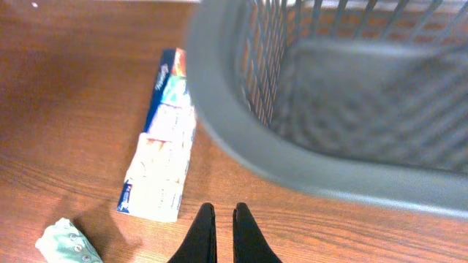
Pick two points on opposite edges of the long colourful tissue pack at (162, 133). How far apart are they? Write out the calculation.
Real size ≈ 7.6 cm
Edge pixels: (143, 129), (193, 140)
Size in the image = √((193 − 143)² + (140 − 129)²) = 51 px
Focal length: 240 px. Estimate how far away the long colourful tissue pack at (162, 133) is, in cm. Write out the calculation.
Distance from the camera = focal length × real size / size in the image = 240 × 7.6 / 51 = 35.8 cm
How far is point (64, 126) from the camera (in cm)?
43.9
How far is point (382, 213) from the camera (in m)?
0.327
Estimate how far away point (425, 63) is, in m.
0.354
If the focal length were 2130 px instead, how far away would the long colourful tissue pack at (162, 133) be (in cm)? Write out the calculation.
Distance from the camera = focal length × real size / size in the image = 2130 × 7.6 / 51 = 317.4 cm
